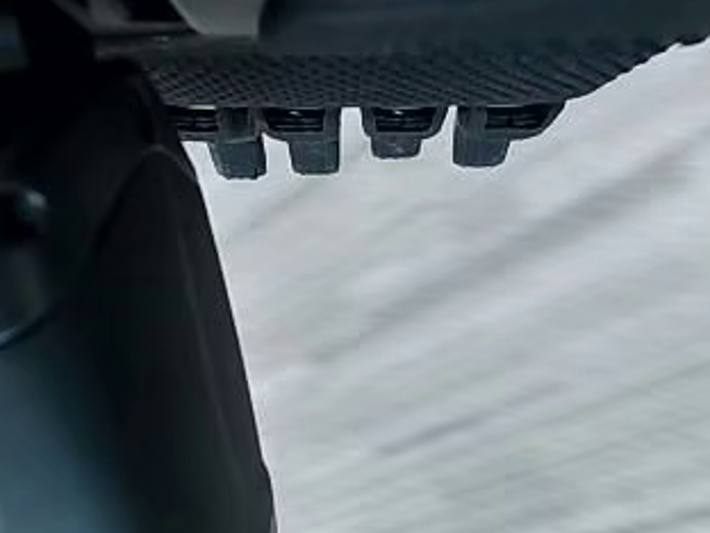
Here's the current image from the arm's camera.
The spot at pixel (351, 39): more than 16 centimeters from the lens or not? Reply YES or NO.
NO
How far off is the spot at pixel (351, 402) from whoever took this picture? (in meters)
0.738 meters
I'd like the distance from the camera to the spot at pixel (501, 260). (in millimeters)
653 millimeters
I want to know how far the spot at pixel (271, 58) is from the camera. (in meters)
0.073 meters
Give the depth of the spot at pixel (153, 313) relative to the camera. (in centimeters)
5.8 centimeters
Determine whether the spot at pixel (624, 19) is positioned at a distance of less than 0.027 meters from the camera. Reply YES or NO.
NO
